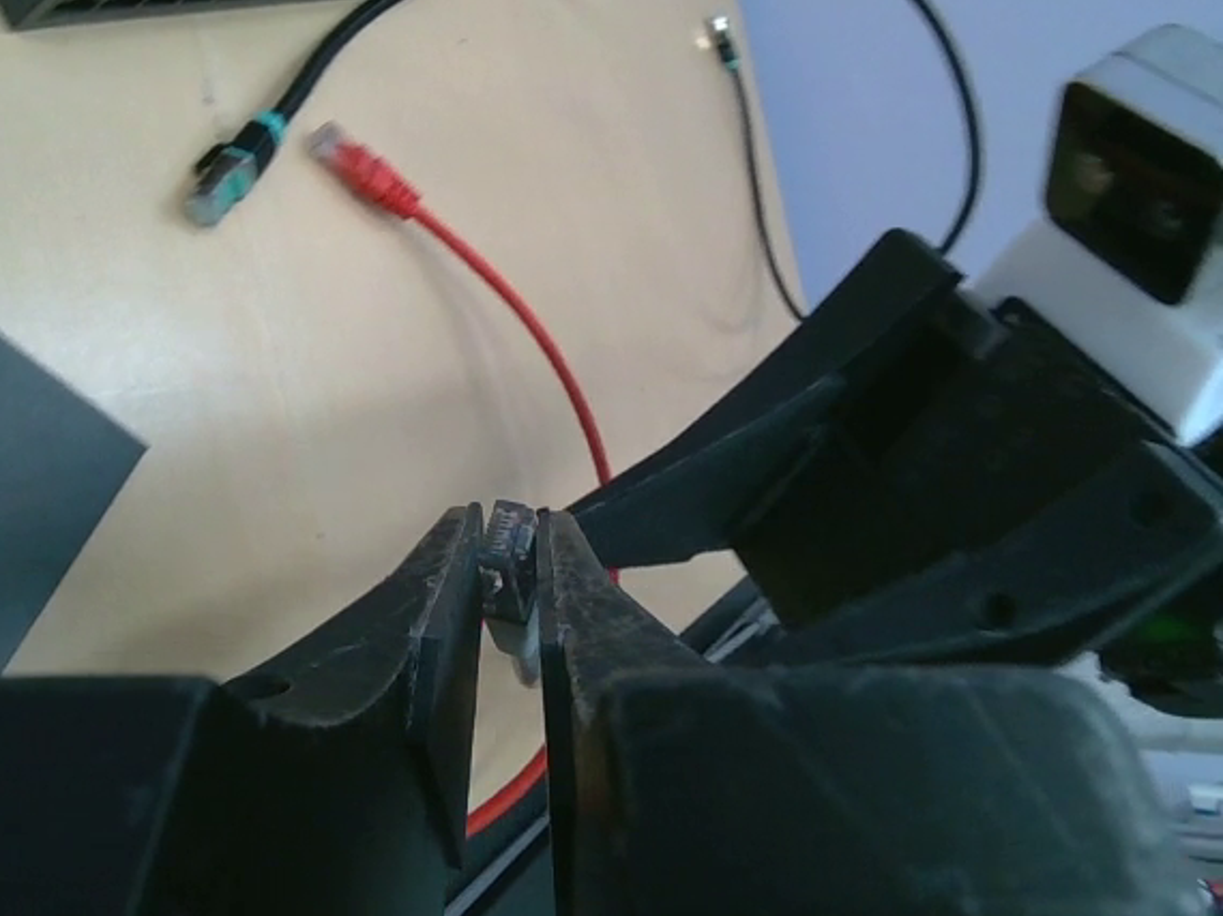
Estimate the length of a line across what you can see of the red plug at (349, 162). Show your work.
True span: about 4.6 cm
Edges: (312, 136), (417, 211)
Apparent span = sqrt((417 - 312)^2 + (211 - 136)^2) = 129 px
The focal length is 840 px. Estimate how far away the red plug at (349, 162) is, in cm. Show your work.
Distance from the camera = focal length * true span / apparent span = 840 * 4.6 / 129 = 30.0 cm
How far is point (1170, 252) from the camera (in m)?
0.168
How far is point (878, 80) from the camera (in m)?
0.710
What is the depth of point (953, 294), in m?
0.195
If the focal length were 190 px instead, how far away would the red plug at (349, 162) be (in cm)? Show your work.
Distance from the camera = focal length * true span / apparent span = 190 * 4.6 / 129 = 6.8 cm
